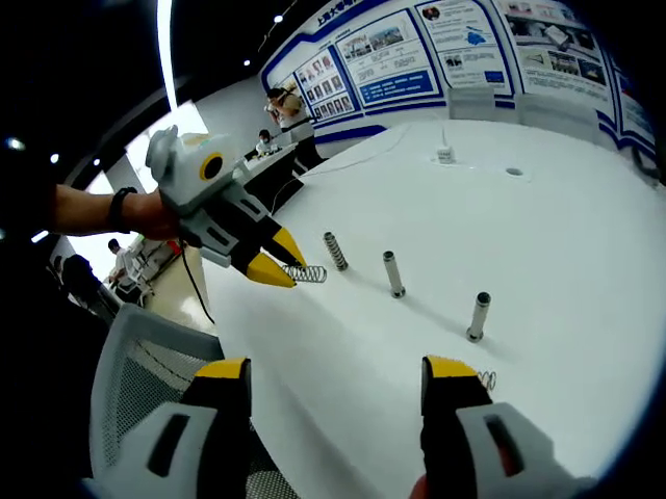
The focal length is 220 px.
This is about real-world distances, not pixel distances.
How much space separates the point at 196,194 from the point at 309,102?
384.7cm

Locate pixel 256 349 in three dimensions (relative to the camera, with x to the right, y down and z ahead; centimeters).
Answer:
(-10.3, 11.9, 25.1)

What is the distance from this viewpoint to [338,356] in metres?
0.21

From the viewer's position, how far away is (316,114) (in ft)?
10.28

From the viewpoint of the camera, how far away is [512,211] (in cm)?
25.2

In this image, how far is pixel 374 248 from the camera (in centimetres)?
31.2

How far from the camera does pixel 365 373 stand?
183 millimetres

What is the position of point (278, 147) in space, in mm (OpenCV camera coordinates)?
(-663, -1248, 2198)

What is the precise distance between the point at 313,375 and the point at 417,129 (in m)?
0.98

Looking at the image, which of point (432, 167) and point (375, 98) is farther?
point (375, 98)

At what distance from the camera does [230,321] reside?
31.1 cm

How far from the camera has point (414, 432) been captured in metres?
0.12

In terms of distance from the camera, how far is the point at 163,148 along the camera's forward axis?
0.404ft

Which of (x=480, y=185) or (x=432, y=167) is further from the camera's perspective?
(x=432, y=167)

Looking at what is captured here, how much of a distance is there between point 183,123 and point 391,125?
12.591ft

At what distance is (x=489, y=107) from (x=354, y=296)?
1944 millimetres

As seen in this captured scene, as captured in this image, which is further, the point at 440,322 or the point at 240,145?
the point at 240,145

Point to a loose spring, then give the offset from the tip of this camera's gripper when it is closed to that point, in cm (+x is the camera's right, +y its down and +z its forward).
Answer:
(488, 379), offset (12.2, 4.1, 0.3)
